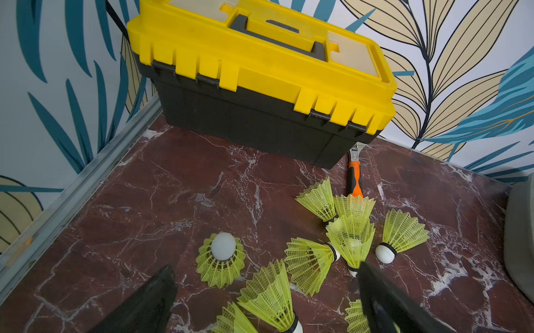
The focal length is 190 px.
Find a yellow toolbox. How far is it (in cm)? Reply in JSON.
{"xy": [260, 72], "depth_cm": 22.9}
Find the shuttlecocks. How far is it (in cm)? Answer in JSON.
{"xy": [221, 260], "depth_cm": 19.5}
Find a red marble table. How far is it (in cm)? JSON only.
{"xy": [173, 188], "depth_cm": 28.7}
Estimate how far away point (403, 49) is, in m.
0.370
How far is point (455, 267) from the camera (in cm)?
32.9
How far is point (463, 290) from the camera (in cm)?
31.0
